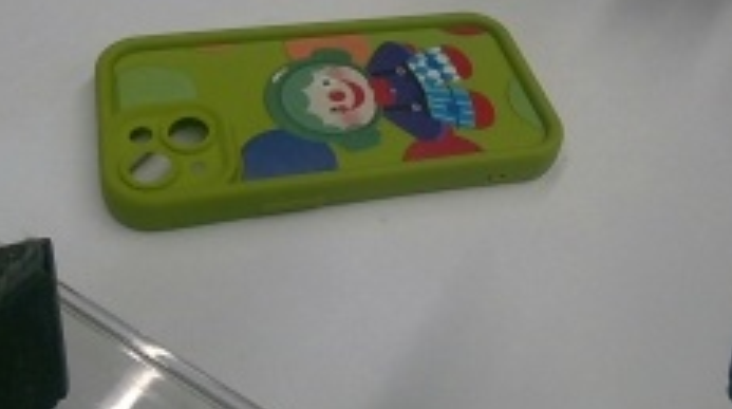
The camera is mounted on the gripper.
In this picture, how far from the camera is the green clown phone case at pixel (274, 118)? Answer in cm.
The camera is 22 centimeters from the green clown phone case at pixel (274, 118).

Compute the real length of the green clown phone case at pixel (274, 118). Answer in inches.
I'd say 6 inches.

